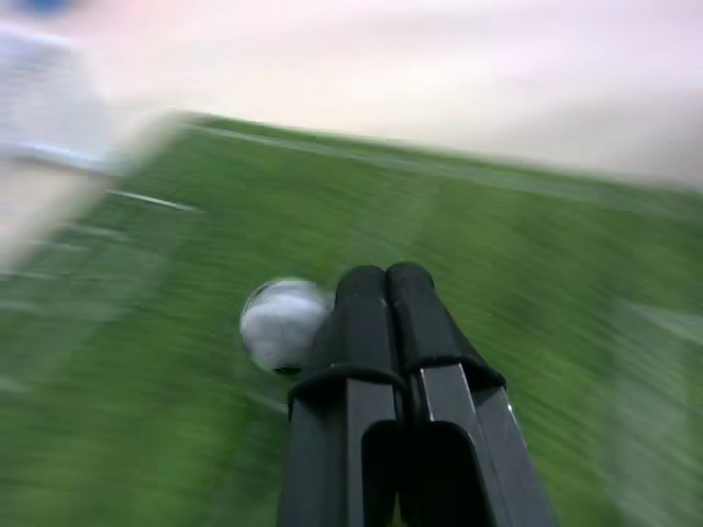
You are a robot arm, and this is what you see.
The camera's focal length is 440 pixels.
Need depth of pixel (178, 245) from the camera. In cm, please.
15.7
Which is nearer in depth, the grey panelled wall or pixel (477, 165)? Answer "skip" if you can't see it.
skip
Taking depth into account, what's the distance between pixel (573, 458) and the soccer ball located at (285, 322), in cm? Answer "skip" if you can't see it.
6.9
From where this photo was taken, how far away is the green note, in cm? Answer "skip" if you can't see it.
skip
